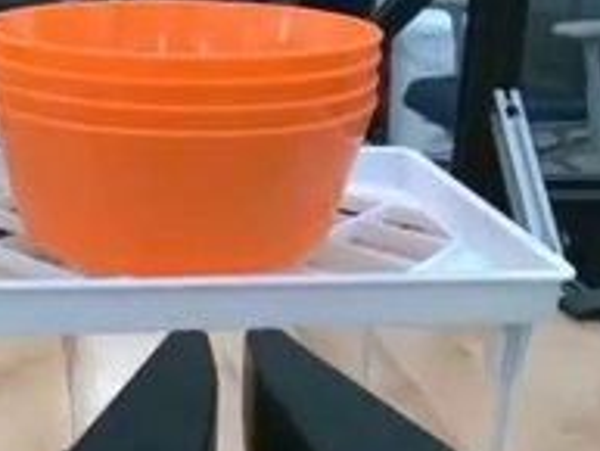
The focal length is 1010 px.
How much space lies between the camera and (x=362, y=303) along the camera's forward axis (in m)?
0.271

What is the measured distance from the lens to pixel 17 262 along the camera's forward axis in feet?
0.926

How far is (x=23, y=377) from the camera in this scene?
20.46 inches

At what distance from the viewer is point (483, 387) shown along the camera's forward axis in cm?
55.8

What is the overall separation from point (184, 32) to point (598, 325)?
0.399m

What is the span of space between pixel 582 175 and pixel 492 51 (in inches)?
6.15

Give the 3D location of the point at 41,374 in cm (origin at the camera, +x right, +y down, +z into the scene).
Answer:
(-13.9, 8.0, 52.6)

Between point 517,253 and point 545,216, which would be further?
point 545,216

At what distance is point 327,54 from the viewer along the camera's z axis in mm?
260

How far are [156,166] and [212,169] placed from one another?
0.047 feet

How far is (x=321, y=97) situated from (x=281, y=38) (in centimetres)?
8.7

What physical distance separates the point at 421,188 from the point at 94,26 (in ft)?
0.422

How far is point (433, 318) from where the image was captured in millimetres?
278

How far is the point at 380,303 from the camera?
272 mm

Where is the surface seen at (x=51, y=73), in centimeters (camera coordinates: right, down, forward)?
(-6.4, -3.9, 25.1)

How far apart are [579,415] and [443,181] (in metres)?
0.225

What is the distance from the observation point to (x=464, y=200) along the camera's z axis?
34.5 centimetres

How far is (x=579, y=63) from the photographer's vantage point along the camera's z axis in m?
3.152

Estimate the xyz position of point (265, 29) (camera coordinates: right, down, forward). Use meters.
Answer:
(-0.013, -0.067, 0.345)
